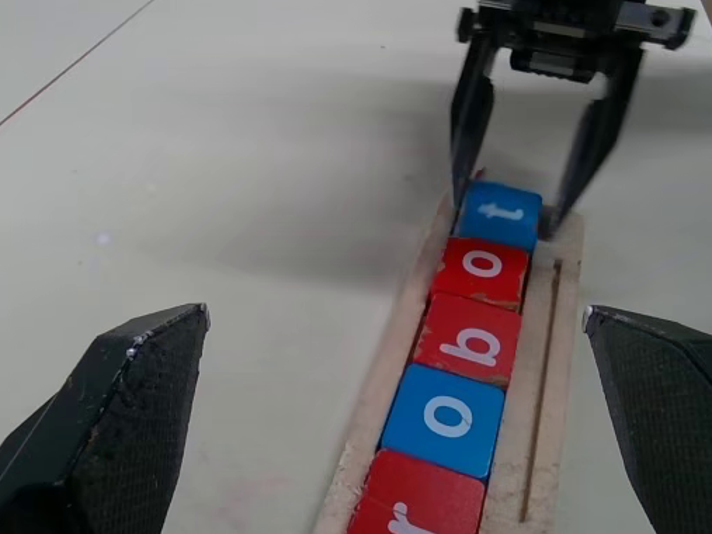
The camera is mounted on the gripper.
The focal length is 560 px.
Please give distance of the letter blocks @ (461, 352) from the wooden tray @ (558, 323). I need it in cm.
~4.2 cm

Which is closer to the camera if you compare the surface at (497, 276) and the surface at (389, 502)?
the surface at (389, 502)

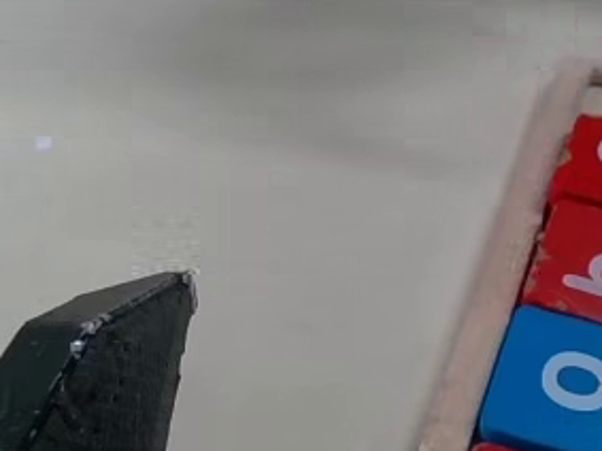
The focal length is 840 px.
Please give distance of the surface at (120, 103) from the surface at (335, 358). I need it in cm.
~10.8 cm

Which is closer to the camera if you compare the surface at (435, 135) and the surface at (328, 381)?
the surface at (328, 381)

